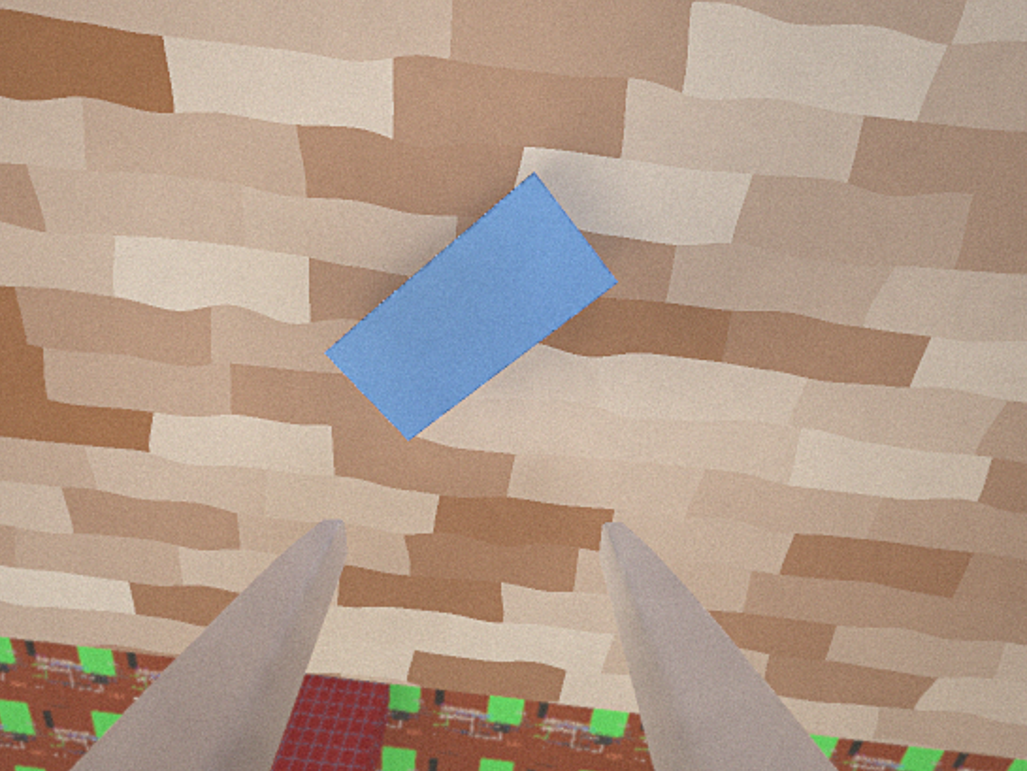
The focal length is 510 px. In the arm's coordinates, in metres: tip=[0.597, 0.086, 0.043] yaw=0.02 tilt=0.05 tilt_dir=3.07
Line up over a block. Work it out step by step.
Block: pixel (473, 310)
Going straight down, the gripper lands at: (488, 417)
Error right in the picture ≈ -0.003 m
Error up in the picture ≈ 0.050 m
Picture right, in the arm's axes = (cos(yaw), sin(yaw)) = (cos(0.02), sin(0.02)) = (1.000, 0.020)
Picture up, in the arm's axes = (-sin(yaw), cos(yaw)) = (-0.020, 1.000)
Move = error right × picture right + error up × picture up = -0.003 × (1.000, 0.020) + 0.050 × (-0.020, 1.000) = (-0.004, 0.050) m
New position = tip + move = (0.597, 0.086) + (-0.004, 0.050) = (0.593, 0.136) m
Distance to move = √((-0.004)² + 0.050²) = 0.050 m
Lined up already (within 0.02 m)? 0.050 ≥ 0.02, so no
